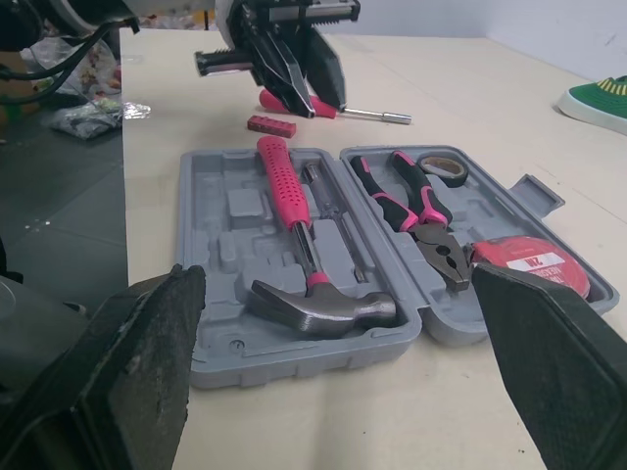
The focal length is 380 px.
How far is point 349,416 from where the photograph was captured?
0.17 m

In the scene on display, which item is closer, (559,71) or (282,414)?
(282,414)

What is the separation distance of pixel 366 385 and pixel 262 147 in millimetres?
194

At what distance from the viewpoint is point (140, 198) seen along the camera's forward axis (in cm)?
27.6

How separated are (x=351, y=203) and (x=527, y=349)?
0.641 ft

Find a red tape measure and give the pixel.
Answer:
(534, 266)

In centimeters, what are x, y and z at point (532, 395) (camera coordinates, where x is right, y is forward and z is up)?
(4.3, 7.4, -3.1)

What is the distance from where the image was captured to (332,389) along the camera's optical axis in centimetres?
18.0

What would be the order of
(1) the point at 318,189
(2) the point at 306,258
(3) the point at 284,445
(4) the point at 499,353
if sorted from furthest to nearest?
(1) the point at 318,189, (2) the point at 306,258, (3) the point at 284,445, (4) the point at 499,353

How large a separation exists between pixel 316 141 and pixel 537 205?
0.20 meters

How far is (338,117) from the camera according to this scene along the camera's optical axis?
43.5cm

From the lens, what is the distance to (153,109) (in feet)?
1.31

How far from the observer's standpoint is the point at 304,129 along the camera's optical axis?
39.7 centimetres

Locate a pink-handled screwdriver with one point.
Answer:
(324, 110)

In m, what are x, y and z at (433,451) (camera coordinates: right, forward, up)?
(0.051, 0.163, -0.093)

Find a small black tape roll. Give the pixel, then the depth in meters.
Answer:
[446, 168], 0.342 meters

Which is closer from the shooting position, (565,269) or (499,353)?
(499,353)

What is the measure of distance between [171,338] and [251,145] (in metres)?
0.30

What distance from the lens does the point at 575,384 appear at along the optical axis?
62 mm

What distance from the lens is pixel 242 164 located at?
1.001 feet
